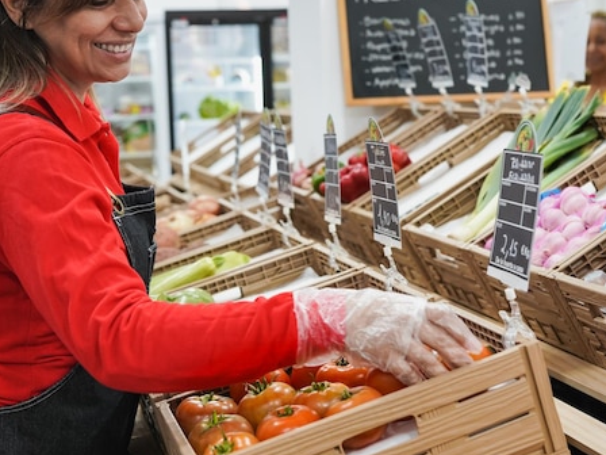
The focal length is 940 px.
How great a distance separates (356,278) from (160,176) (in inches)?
297

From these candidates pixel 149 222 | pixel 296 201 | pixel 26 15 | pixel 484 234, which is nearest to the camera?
pixel 26 15

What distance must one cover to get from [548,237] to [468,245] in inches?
6.8

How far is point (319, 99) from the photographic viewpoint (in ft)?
14.0

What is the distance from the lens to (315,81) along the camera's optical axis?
14.1 ft

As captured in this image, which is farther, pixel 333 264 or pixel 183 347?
pixel 333 264

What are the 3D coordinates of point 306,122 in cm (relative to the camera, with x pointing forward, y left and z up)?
(438, -2, 49)

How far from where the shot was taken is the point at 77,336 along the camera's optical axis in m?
1.25

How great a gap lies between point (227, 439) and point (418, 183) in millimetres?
1801

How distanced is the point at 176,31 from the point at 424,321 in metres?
8.52

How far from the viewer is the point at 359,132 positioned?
169 inches

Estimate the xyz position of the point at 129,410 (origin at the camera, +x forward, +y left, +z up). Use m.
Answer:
(1.72, 0.32, -0.33)

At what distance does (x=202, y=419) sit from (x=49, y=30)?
2.23 feet

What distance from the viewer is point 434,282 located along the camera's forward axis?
95.9 inches

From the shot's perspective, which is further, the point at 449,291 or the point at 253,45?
the point at 253,45

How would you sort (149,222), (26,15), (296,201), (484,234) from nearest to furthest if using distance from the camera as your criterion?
(26,15) → (149,222) → (484,234) → (296,201)

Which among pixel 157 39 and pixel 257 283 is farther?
pixel 157 39

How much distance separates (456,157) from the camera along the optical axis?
10.1 feet

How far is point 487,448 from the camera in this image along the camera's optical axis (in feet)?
4.58

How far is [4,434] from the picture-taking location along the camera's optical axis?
1549mm

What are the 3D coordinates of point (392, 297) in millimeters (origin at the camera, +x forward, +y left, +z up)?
(1352, -130, -100)

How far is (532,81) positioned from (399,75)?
0.77 metres

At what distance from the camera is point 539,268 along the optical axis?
71.5 inches
